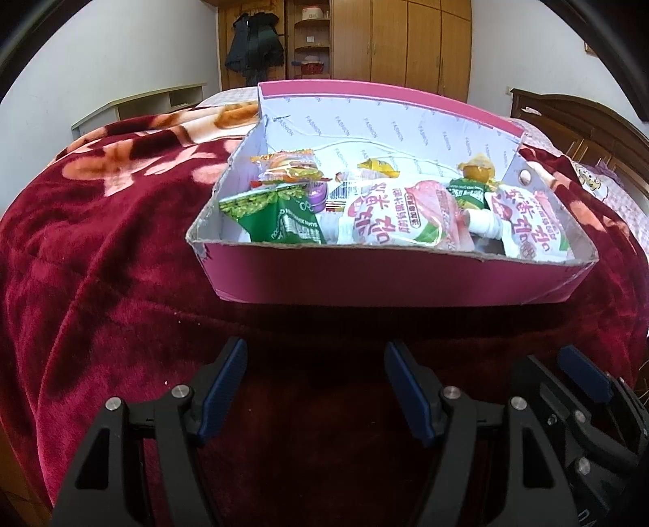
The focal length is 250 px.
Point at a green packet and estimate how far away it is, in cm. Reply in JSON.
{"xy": [278, 213], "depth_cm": 12.2}
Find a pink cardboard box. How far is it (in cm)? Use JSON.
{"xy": [348, 121], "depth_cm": 19.6}
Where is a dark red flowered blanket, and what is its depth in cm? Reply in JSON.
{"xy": [111, 306], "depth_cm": 12.3}
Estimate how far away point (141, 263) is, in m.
0.142
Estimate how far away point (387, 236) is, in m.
0.121
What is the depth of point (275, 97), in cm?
17.7
